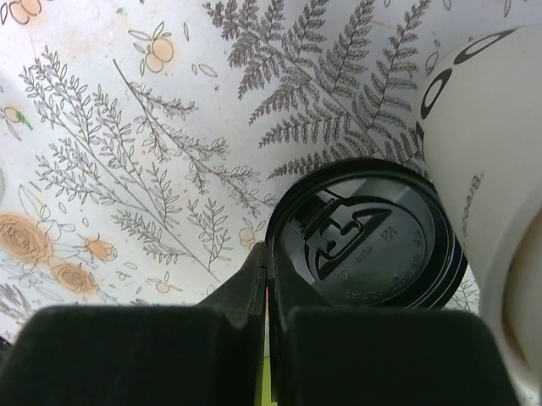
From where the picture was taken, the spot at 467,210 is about 0.078 m away.
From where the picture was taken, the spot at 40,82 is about 0.164 m away.
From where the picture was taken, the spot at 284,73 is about 0.149 m away.
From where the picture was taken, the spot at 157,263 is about 0.216 m away.
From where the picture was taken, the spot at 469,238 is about 0.076 m away.
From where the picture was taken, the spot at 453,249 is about 0.165 m away.
